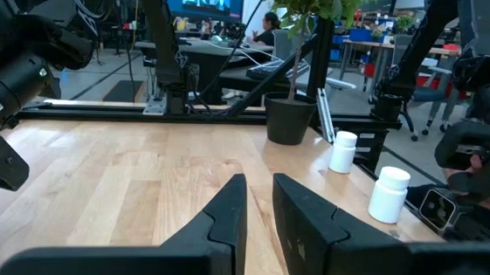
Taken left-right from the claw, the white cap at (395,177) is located 0.208 metres to the right.
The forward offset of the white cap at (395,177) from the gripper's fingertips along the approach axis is 0.237 metres.
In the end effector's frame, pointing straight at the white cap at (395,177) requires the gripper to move down.
